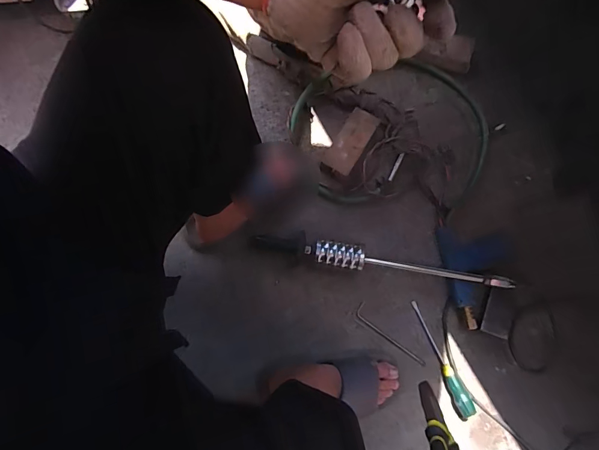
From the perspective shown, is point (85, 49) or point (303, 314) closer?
point (85, 49)

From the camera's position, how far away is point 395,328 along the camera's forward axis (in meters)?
0.754

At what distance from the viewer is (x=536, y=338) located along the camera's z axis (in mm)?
748

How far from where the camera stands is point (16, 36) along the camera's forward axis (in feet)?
2.737

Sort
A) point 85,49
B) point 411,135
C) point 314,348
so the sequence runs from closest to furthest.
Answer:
point 85,49
point 314,348
point 411,135

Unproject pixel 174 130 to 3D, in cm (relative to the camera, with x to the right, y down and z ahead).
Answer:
(-17.2, -12.9, 50.5)

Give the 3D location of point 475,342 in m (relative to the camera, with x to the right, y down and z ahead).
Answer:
(0.357, 0.238, 0.746)

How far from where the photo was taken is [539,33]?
96.5cm

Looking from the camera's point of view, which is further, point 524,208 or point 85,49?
point 524,208

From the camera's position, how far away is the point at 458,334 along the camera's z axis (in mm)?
751

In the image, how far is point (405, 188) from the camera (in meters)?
0.801

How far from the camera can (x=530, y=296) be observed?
2.450 feet

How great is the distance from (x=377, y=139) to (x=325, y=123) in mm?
130

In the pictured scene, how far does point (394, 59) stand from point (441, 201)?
1.919ft

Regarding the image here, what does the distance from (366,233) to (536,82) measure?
64.6cm

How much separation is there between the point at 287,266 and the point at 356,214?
0.612 feet

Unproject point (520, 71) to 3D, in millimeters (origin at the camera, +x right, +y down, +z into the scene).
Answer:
(592, -410, 984)

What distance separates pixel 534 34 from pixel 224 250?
38.39 inches

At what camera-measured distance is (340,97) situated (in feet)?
2.689

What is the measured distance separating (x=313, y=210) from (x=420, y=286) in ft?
0.913

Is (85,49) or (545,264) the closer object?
(85,49)

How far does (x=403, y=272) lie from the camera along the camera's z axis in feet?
2.564

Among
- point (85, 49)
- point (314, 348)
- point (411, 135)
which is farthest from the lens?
point (411, 135)
